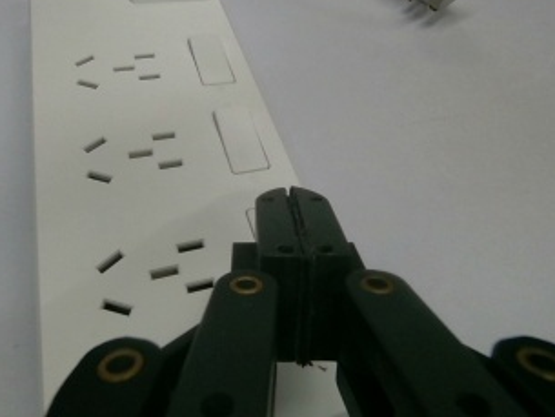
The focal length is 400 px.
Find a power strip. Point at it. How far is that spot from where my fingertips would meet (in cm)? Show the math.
Where the fingertips would meet: pixel (281, 224), depth ≈ 11.4 cm
Power strip: pixel (161, 152), depth ≈ 13.6 cm
Ahead = object depth − fingertip depth = 13.6 − 11.4 = 2.2 cm
Right of the fingertips ≈ -3.9 cm
Down from the fingertips ≈ -2.4 cm
Straight-line distance = √(ahead² + right² + down²) = √(2.2² + (-3.9)² + (-2.4)²) = 5.1 cm
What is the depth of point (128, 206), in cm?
12.3
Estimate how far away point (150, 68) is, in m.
0.159
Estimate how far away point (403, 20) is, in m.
0.247
